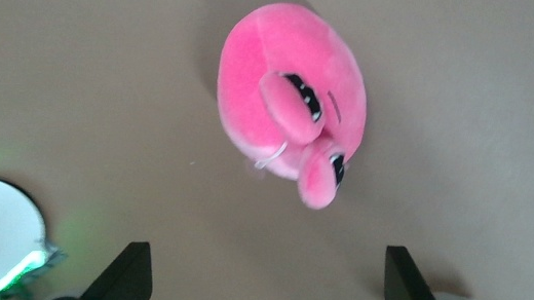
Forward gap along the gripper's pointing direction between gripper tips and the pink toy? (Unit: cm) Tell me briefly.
It's 15.8 centimetres.
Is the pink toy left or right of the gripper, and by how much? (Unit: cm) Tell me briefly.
Close to 0.9 centimetres right.
